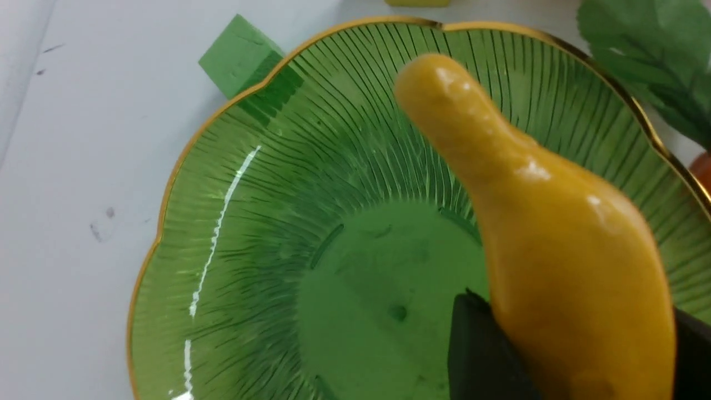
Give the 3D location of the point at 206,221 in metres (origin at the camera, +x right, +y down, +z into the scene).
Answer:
(-0.079, 0.008, 0.259)

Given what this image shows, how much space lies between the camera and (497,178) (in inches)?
3.74

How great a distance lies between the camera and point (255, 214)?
26.1 cm

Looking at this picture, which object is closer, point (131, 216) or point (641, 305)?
point (641, 305)

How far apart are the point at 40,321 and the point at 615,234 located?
366 mm

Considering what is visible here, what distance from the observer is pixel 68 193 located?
36.0cm

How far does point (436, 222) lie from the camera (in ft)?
0.75

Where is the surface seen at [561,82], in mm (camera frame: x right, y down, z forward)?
(69, -43, 174)

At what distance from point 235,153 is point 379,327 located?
0.11 m

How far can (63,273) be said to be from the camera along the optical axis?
341 mm

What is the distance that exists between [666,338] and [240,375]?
0.675ft

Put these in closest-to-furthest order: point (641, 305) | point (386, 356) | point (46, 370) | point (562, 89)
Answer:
point (641, 305), point (562, 89), point (386, 356), point (46, 370)

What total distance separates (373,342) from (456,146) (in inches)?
6.07

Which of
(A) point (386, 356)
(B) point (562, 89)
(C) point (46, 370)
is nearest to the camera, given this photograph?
(B) point (562, 89)

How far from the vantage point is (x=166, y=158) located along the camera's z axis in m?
0.33

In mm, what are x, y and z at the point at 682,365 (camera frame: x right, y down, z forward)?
(61, 30, 95)

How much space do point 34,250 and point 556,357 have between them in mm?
377

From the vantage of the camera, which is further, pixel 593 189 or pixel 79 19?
pixel 79 19

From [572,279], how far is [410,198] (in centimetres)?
14.9

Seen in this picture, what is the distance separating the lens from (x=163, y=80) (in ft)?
1.15

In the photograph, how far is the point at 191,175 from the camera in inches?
9.94

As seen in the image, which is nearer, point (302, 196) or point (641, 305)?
point (641, 305)

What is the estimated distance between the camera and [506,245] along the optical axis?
0.10m
